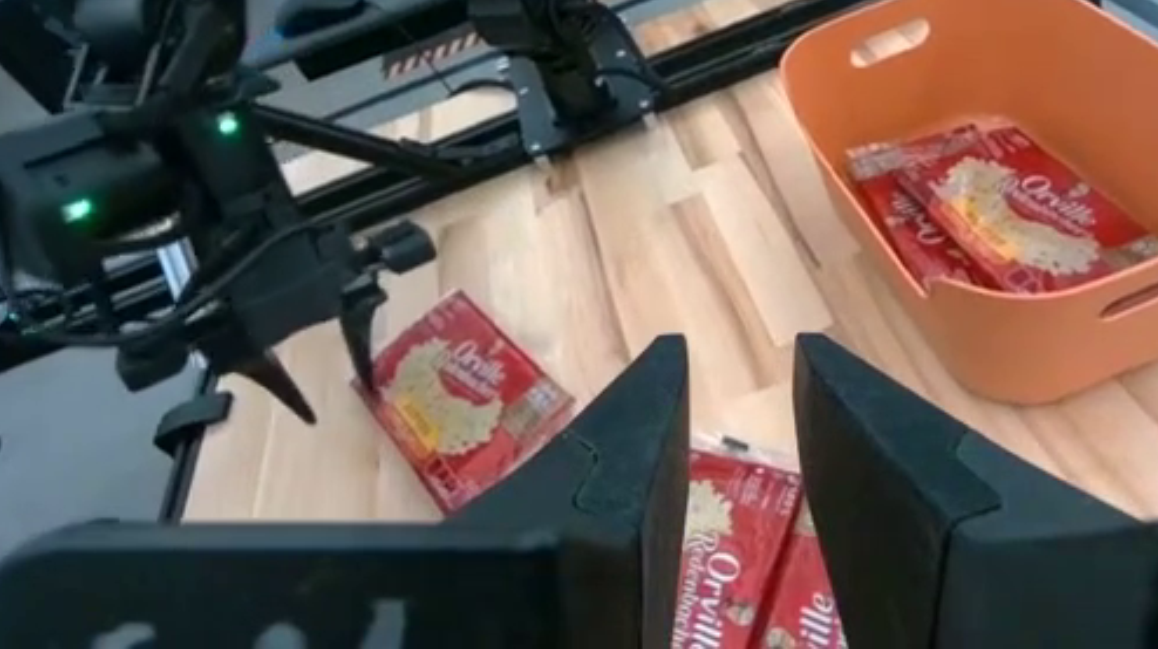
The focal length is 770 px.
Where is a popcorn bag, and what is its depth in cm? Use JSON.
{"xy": [465, 404], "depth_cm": 51.3}
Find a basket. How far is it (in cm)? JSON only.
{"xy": [988, 43], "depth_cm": 54.6}
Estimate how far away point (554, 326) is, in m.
0.561
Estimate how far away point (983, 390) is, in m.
0.419
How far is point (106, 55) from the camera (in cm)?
38.1
